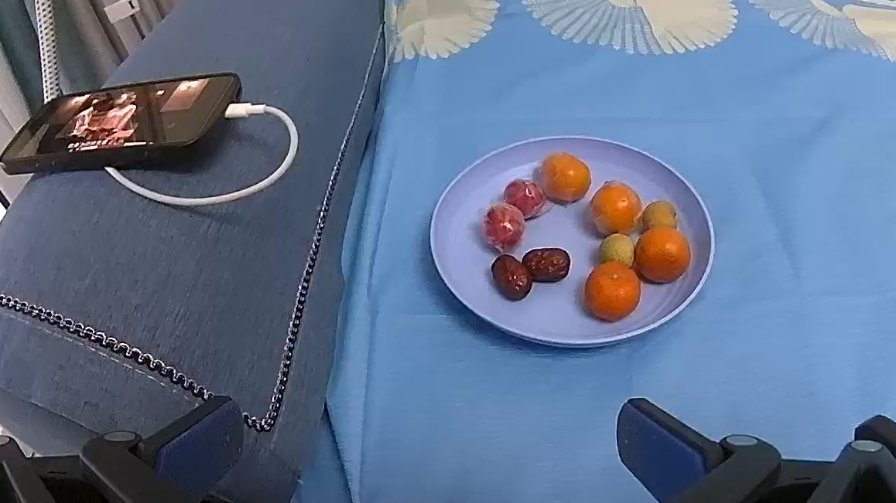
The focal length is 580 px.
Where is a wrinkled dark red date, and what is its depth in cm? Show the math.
Pixel: (513, 282)
Edge pixels: (496, 257), (525, 297)
Size in pixels = √((525 − 496)² + (297 − 257)²) = 49 px
Real size ≈ 3.3 cm
Depth = focal length × real size ÷ size in pixels = 580 × 3.3 ÷ 49 = 39.1 cm
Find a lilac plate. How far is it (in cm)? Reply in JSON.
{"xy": [552, 314], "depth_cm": 37.0}
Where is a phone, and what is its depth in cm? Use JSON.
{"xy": [139, 122], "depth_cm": 29.8}
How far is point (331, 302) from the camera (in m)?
0.38
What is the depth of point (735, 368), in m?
0.32
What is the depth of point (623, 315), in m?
0.35
